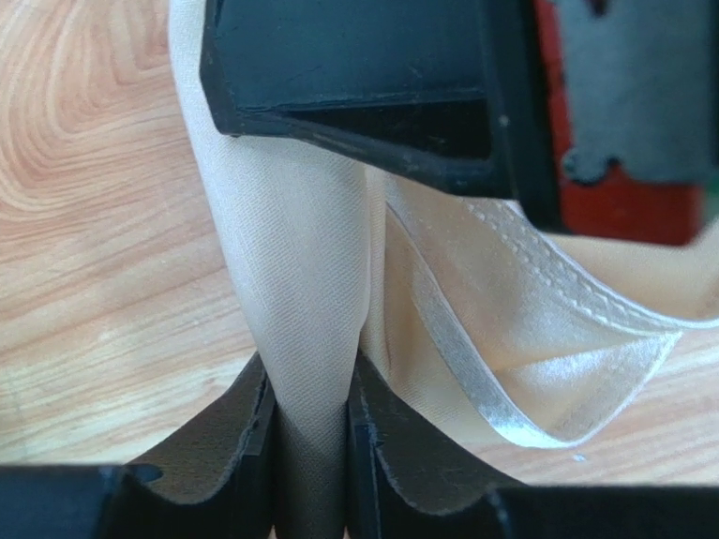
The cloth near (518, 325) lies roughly 49 mm from the fingertips.
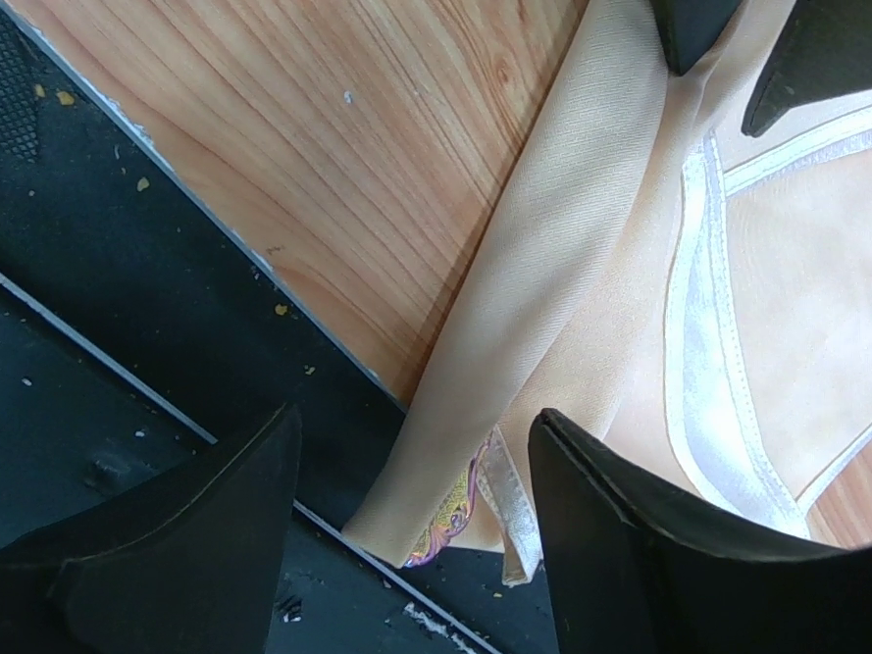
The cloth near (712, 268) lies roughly 126 mm from the fingertips.
